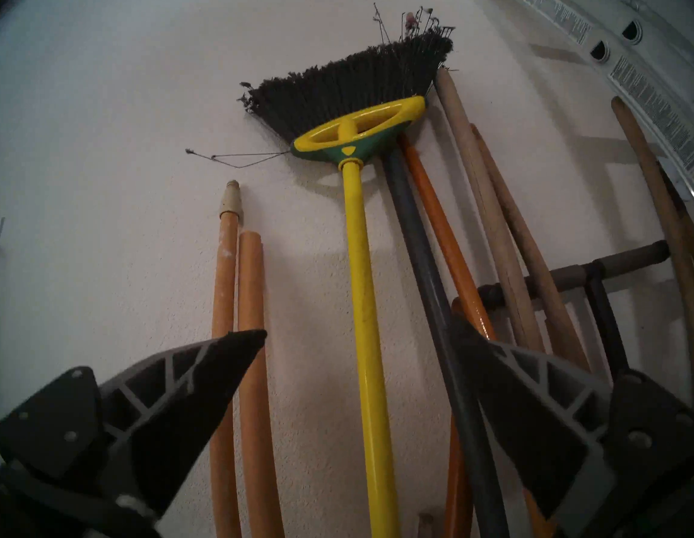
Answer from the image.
Q: Find the depth of point (158,147). Answer in meters. Digits only.
A: 0.474
Q: Given point (464,160) and point (538,517), return the one farther from the camera.
A: point (464,160)
Q: Does point (600,35) fall at a range of less than 0.2 m from the camera?
A: No.
Q: Find the distance between point (404,158) and the camera. Answer in meters. Digits only.
A: 0.445
